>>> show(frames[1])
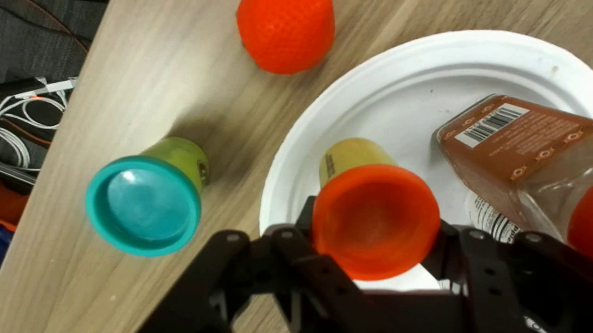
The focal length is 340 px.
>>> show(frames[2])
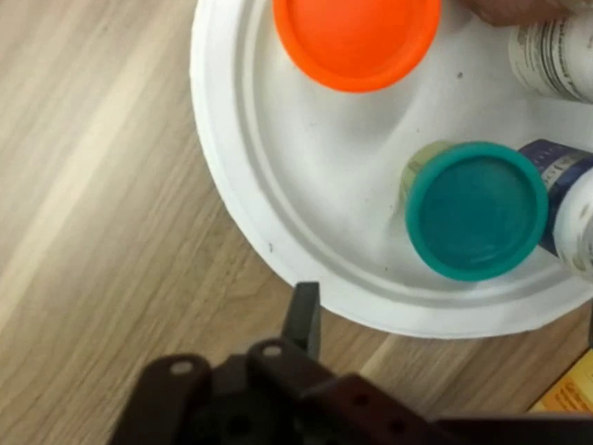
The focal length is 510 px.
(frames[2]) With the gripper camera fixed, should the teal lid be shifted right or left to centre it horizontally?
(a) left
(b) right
(a)
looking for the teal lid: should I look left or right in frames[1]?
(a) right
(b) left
(b)
